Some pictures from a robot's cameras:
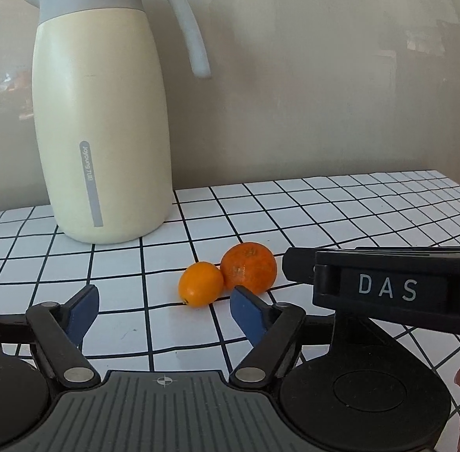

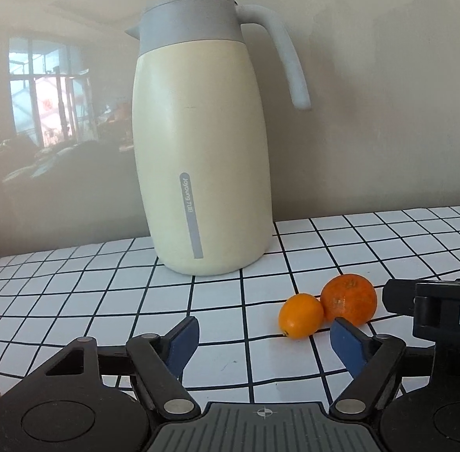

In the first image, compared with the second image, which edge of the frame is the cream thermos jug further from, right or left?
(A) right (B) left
(A) right
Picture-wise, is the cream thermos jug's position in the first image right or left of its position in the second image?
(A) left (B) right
(A) left
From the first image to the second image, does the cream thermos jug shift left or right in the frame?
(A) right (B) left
(A) right
